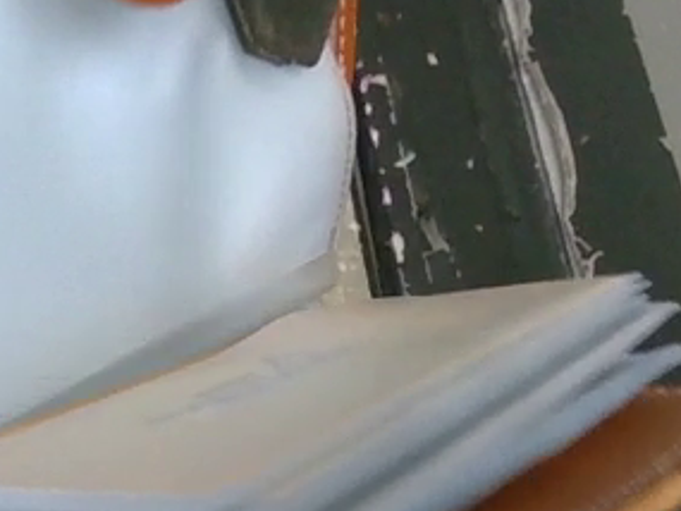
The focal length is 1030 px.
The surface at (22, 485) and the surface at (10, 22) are 5 centimeters apart.
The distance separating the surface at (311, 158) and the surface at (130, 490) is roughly 8 centimeters.
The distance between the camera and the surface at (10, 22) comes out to 12 centimeters.
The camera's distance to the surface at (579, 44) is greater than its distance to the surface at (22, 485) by 30 centimeters.
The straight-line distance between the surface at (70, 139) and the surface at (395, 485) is 6 centimeters.
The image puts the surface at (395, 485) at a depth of 9 centimeters.
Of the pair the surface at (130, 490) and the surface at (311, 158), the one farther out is the surface at (311, 158).
